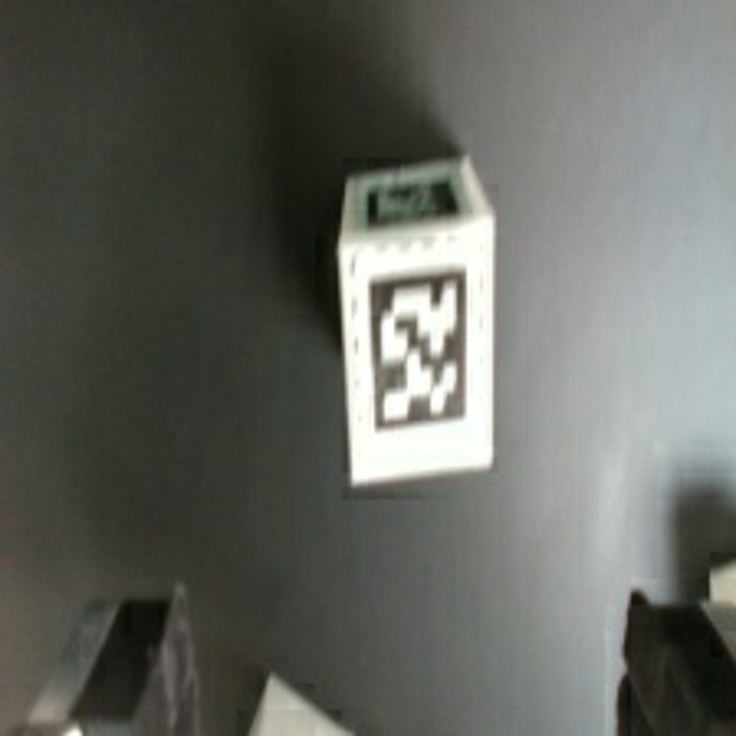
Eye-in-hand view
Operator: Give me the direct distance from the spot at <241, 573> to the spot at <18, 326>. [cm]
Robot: Roughly 6.9 cm.
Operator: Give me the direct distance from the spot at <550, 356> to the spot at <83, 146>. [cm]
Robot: Roughly 12.1 cm.
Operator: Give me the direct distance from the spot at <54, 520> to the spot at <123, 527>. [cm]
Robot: Roughly 2.0 cm.
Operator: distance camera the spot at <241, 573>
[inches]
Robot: Roughly 6.0 in.
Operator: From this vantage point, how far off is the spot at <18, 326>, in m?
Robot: Roughly 0.136 m.
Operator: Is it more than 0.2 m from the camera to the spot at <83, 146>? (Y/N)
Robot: N.
